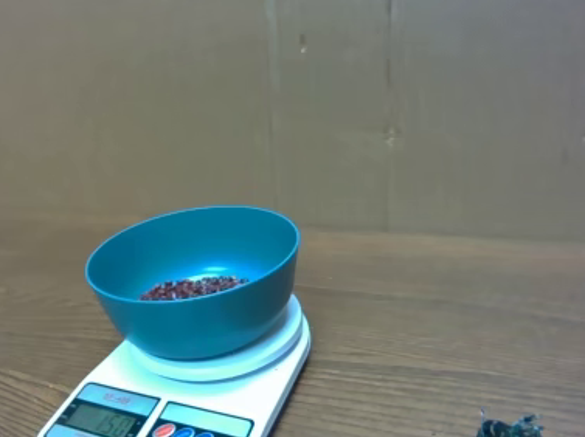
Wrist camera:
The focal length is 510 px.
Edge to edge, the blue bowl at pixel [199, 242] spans 13.7 cm.
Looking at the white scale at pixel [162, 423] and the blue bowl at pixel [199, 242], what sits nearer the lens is the white scale.
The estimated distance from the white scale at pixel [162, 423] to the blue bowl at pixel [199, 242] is 18.4 cm.
